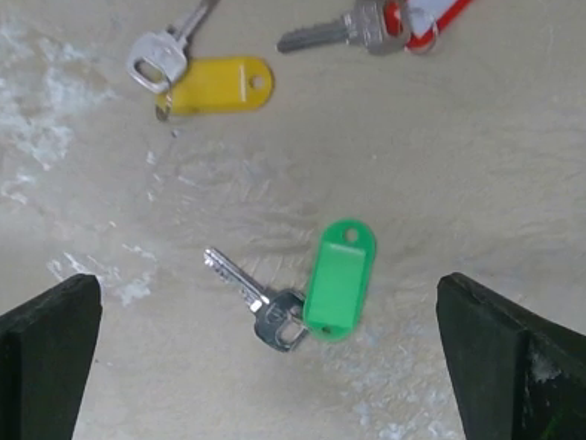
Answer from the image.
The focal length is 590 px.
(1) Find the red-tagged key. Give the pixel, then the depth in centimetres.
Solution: (403, 9), 23.1 cm
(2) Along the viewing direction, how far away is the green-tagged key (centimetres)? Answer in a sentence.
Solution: Seen from the camera, the green-tagged key lies at a depth of 23.3 cm.
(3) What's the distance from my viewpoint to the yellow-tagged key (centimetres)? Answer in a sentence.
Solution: Along the camera's viewing axis, the yellow-tagged key is 23.5 cm out.
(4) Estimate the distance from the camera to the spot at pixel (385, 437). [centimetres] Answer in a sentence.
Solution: The distance from the camera to the spot at pixel (385, 437) is 23.6 cm.
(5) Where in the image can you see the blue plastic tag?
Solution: No blue plastic tag in view, so I can't say.
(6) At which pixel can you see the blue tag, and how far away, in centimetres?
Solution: This image doesn't seem to have a blue tag in it.
